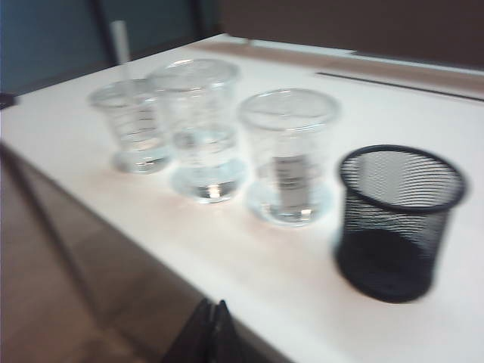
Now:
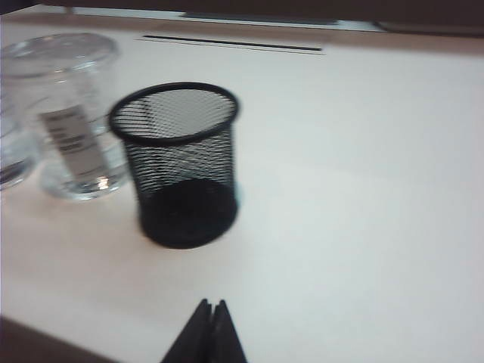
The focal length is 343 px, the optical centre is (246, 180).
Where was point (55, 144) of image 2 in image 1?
[277, 180]
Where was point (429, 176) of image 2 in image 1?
out of view
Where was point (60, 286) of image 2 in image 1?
[271, 302]
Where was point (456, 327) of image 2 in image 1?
out of view
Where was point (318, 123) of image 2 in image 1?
out of view
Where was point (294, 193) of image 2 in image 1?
out of view
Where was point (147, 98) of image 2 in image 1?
[365, 155]
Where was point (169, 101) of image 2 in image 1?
[384, 160]
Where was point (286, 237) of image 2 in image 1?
out of view
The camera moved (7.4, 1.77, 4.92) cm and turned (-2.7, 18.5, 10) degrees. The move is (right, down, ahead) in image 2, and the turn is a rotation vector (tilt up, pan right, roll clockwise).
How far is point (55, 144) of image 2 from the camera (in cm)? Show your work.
In image 1: (277, 180)
Lens distortion: small
With the camera's turn undone = (277, 180) rotated by (2.7, -18.5, -10) degrees = (163, 168)
Shift in x = 163 − 55 = 108 px
Pixels from centre = 163 − 246 = -83 px
Depth = (focal length × move right − pixels from centre × move ahead) / shift = (343 × 7.4 − (-83) × 4.92) / 108 = (2538.2 − (-408.36)) / 108 = 2946.56 / 108 = 27.3 cm
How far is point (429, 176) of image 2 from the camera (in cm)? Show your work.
In image 1: out of view, so can't triangulate
Depth ≈ 32.5 cm
